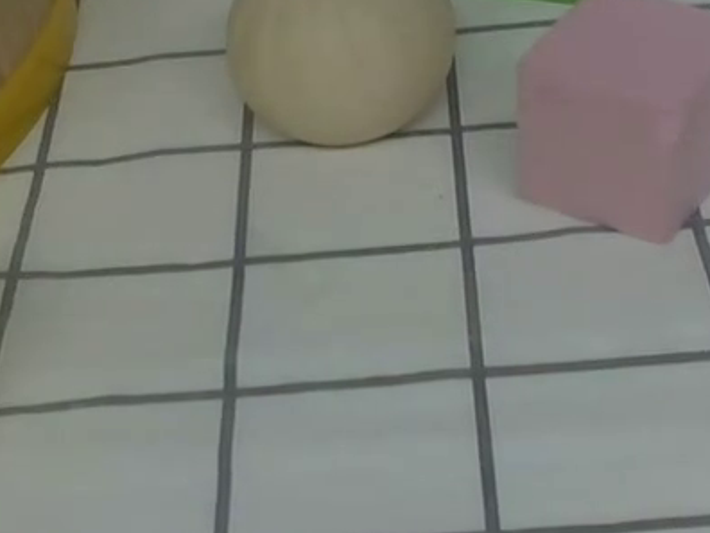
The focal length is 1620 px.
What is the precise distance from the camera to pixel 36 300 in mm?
341

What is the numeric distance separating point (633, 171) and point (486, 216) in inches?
1.42

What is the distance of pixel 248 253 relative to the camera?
34.5 cm

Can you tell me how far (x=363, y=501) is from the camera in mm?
289

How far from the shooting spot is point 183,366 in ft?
1.051

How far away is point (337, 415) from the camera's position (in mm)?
305

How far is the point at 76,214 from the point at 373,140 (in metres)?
0.069

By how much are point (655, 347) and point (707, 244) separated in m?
0.032

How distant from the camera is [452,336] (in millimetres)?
319

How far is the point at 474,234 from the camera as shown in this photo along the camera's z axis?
1.124ft

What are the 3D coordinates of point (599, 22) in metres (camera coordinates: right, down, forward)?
(0.050, -0.049, 0.333)

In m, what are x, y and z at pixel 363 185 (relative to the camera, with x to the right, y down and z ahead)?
(0.002, -0.018, 0.359)

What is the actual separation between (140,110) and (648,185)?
0.426ft

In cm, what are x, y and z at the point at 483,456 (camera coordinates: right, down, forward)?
(2.3, 3.5, 29.4)

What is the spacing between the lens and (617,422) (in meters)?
0.297

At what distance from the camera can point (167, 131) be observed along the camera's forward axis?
1.255ft

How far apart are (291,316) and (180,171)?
0.058 m
